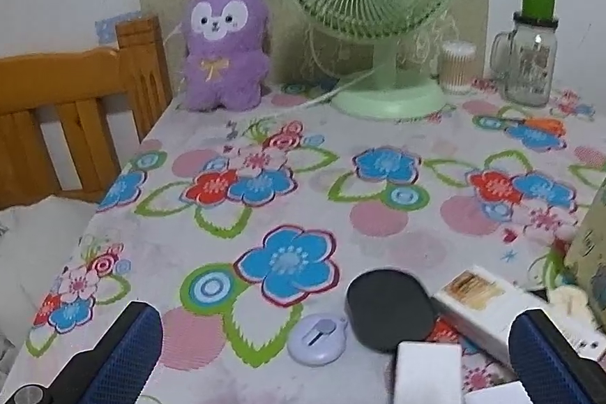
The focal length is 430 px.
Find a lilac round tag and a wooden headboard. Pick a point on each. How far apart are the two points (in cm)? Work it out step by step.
Lilac round tag: at (319, 340), depth ≈ 26.6 cm
Wooden headboard: at (1, 115), depth ≈ 65.8 cm
Gap in the image plane ≈ 69.3 cm
Depth gap = 65.8 - 26.6 = 39.2 cm
Straight-line distance = sqrt(gap in the image plane^2 + depth gap^2) = sqrt(69.3^2 + 39.2^2) = 79.6 cm
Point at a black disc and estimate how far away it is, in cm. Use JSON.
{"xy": [389, 308], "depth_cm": 27.7}
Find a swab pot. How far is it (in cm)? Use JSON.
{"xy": [457, 66], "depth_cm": 64.2}
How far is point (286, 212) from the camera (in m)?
0.402
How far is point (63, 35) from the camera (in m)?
0.633
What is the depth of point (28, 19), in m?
0.605
